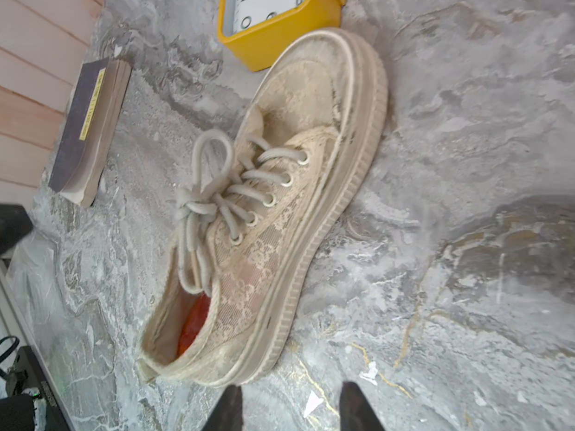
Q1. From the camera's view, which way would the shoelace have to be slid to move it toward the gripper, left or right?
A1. right

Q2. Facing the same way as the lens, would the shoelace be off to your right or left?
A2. left

